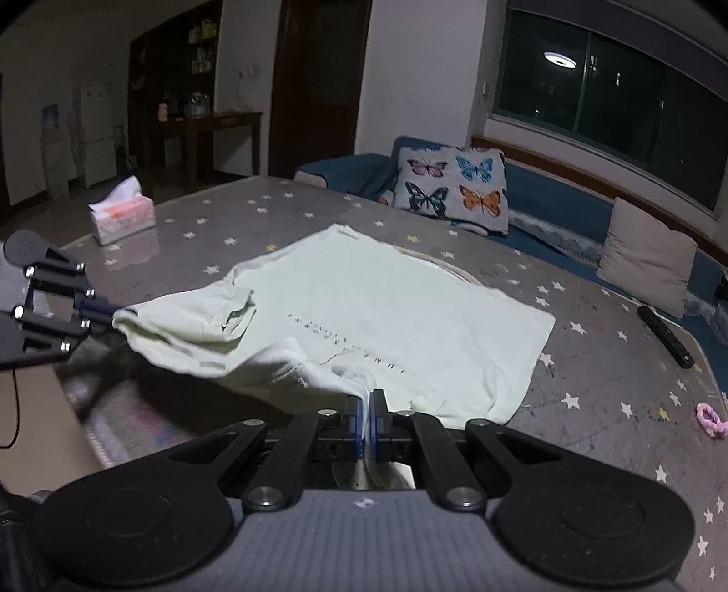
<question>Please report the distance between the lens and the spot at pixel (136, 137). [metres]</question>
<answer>3.283 metres.</answer>
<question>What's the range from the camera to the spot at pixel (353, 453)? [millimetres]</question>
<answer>90 millimetres.</answer>
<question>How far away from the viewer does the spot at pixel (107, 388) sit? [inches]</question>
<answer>9.7 inches.</answer>
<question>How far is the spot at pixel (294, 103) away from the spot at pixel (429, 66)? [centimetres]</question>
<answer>123.5 centimetres.</answer>
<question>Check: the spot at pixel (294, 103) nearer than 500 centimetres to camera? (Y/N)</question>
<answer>Y.</answer>
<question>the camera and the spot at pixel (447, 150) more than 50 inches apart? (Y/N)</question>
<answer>Y.</answer>
